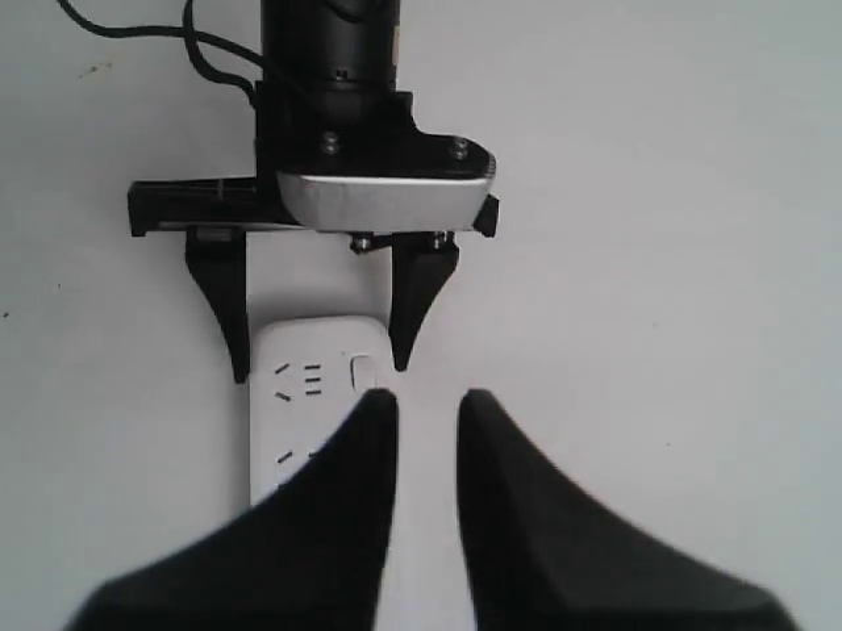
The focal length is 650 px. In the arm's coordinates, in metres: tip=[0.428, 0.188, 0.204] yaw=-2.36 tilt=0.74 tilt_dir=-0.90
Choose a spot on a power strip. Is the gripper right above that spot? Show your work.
Power strip: pixel (313, 368)
Going straight down, the gripper lands at: (366, 517)
Gap right in the picture ≈ -0.031 m
Gap up in the picture ≈ 0.067 m
Picture right, in the arm's axes = (cos(yaw), sin(yaw)) = (cos(-2.36), sin(-2.36)) = (-0.710, -0.704)
Picture up, in the arm's axes = (-sin(yaw), cos(yaw)) = (0.704, -0.710)
Move = gap right * picture right + gap up * picture up = -0.031 * (-0.710, -0.704) + 0.067 * (0.704, -0.710) = (0.069, -0.026) m
Goal = tip + move = (0.428, 0.188) + (0.069, -0.026) = (0.497, 0.162) m
Distance to move = sqrt(0.069^2 + (-0.026)^2) = 0.074 m
Lined up (within 0.02 m)? 0.074 >= 0.02, so no
